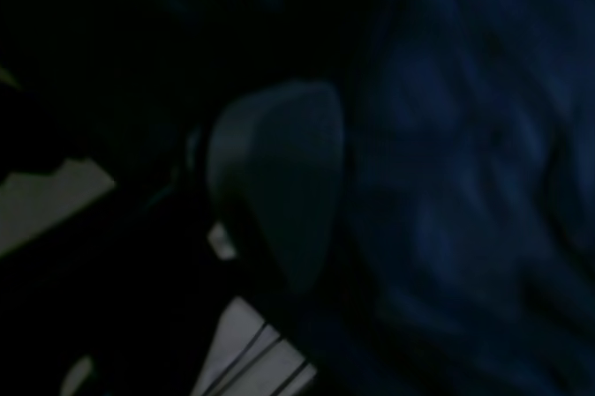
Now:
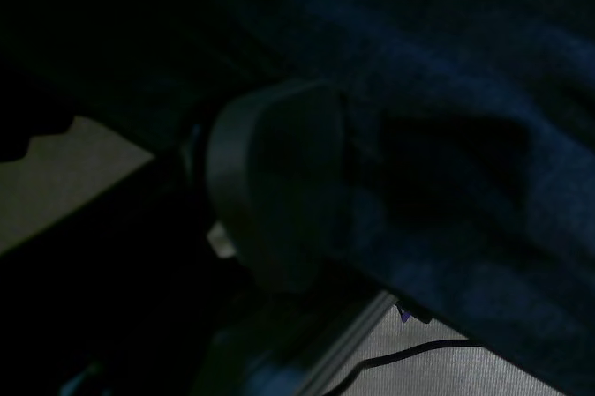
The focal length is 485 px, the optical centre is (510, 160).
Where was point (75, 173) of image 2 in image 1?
[24, 203]
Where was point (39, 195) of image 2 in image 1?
out of view
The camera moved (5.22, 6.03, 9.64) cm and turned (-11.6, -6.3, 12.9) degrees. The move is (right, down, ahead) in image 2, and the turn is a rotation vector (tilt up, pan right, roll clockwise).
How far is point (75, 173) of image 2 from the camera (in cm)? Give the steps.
In image 1: (24, 203)
Lens distortion: too large to triangulate
Depth ≈ 102.5 cm
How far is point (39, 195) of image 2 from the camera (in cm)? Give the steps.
In image 1: out of view, so can't triangulate
Depth ≈ 105.2 cm
